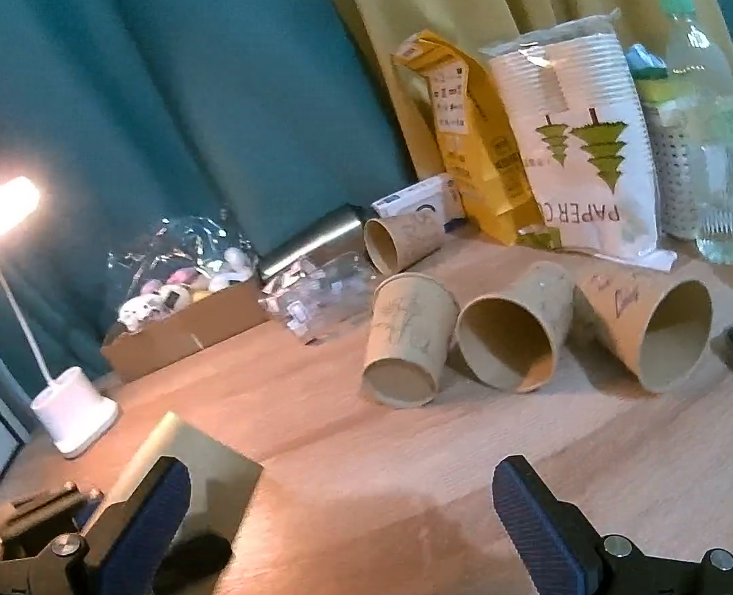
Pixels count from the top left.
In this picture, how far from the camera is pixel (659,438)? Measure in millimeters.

179

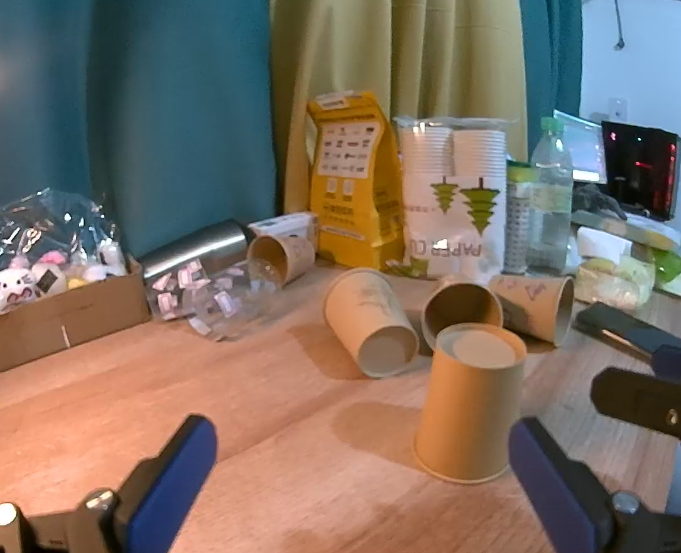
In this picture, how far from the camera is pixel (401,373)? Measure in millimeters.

314

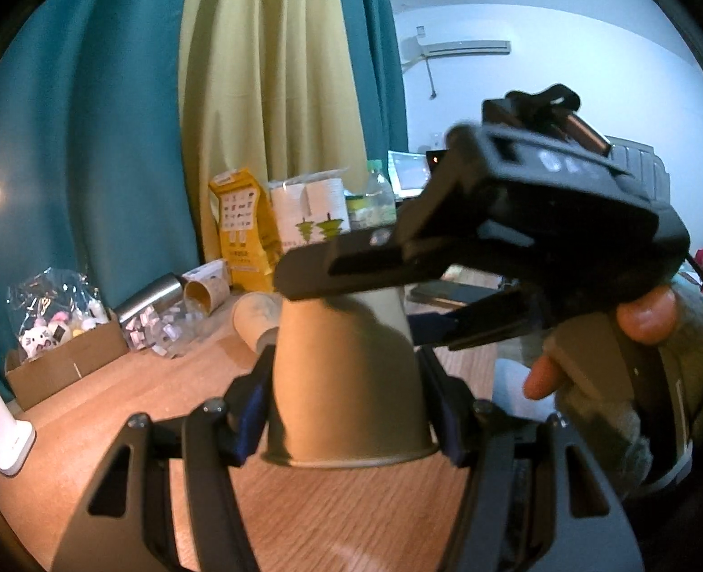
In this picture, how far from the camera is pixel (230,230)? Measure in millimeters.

553

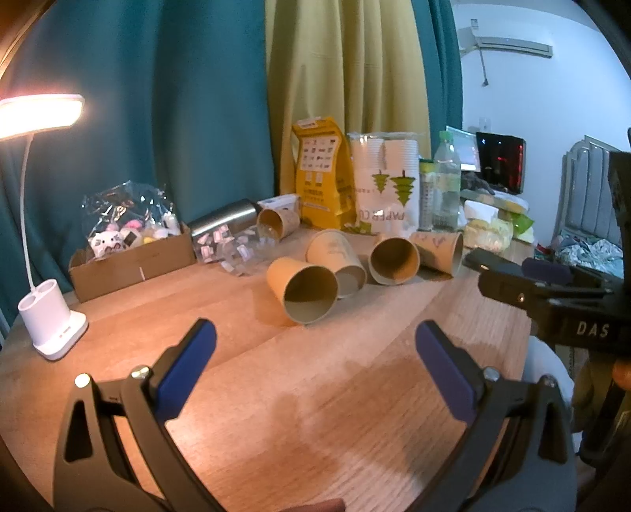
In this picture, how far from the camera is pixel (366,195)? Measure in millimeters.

485

